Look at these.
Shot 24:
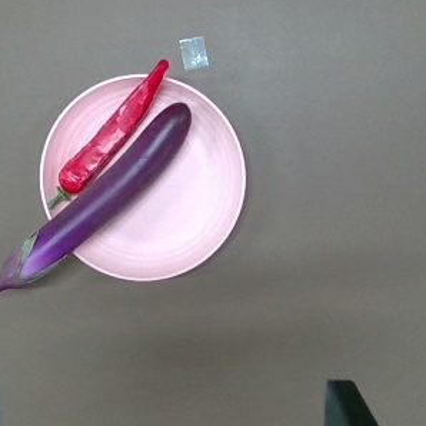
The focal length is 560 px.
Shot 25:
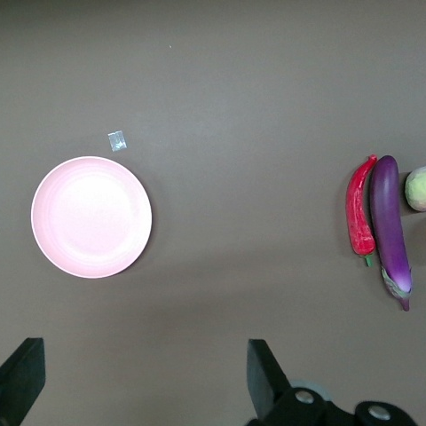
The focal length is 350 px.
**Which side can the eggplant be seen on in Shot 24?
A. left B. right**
A

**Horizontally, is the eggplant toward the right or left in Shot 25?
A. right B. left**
A

